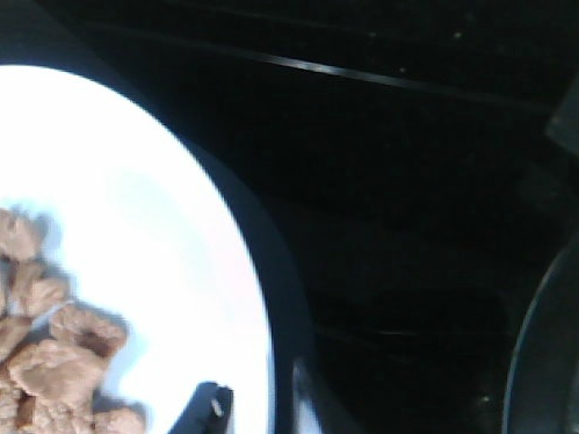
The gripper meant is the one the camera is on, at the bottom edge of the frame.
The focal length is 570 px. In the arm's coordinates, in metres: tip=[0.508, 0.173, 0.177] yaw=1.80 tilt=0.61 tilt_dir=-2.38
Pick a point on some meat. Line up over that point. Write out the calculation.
Meat: pixel (14, 238)
Spot straight below the gripper: (287, 413)
Gap right in the picture ≈ -0.091 m
Gap up in the picture ≈ 0.050 m
Picture right, in the arm's axes = (cos(yaw), sin(yaw)) = (cos(1.80), sin(1.80)) = (-0.227, 0.974)
Picture up, in the arm's axes = (-sin(yaw), cos(yaw)) = (-0.974, -0.227)
Move = gap right × picture right + gap up × picture up = -0.091 × (-0.227, 0.974) + 0.050 × (-0.974, -0.227) = (-0.028, -0.100) m
Goal = tip + move = (0.508, 0.173) + (-0.028, -0.100) = (0.480, 0.073) m
Distance to move = √((-0.028)² + (-0.100)²) = 0.104 m
Lined up before the move (within 0.02 m)? 0.104 ≥ 0.02, so no
